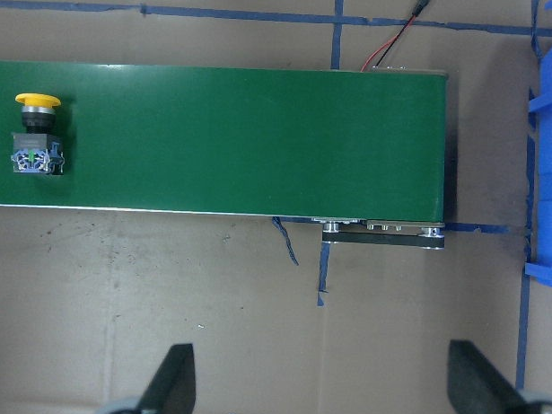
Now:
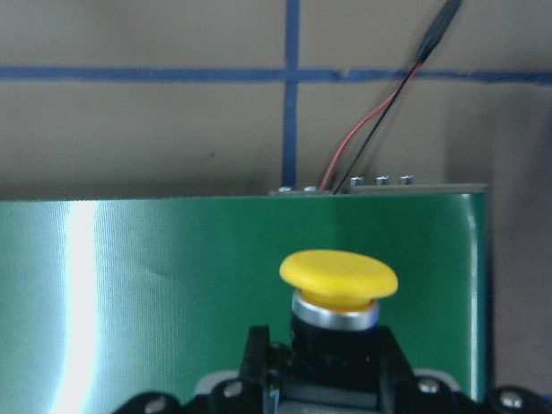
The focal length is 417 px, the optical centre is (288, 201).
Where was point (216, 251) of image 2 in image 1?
[298, 98]
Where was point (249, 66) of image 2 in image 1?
[313, 13]
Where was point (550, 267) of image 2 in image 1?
[493, 143]
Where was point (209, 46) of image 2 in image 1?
[290, 0]
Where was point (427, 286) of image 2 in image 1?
[412, 123]
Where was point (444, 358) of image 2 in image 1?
[420, 164]
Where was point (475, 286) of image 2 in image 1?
[438, 125]
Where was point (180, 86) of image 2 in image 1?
[271, 23]
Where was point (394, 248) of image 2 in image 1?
[394, 101]
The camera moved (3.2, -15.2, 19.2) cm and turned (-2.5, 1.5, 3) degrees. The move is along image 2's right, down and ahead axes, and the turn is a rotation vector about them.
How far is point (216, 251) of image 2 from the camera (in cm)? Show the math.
Match in image 1: (298, 98)
Lens distortion: small
Without the rotation = (298, 98) rotated by (2.5, -1.5, -3) degrees = (281, 78)
Shift in y = 78 − 251 = -173 px
Pixels from centre = 78 − 201 = -123 px
Depth = (focal length × move down − pixels from centre × move ahead) ÷ shift = (417 × (-15.2) − (-123) × 19.2) ÷ (-173) = (-6338.4 − (-2361.6)) ÷ (-173) = -3976.8 ÷ (-173) = 23.0 cm
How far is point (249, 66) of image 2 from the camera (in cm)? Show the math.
Match in image 1: (313, 13)
Lens distortion: small
Without the rotation = (313, 13) rotated by (2.5, -1.5, -3) degrees = (292, -10)
Shift in y = -10 − 66 = -76 px
Pixels from centre = -10 − 201 = -211 px
Depth = (focal length × move down − pixels from centre × move ahead) ÷ shift = (417 × (-15.2) − (-211) × 19.2) ÷ (-76) = (-6338.4 − (-4051.2)) ÷ (-76) = -2287.2 ÷ (-76) = 30.1 cm
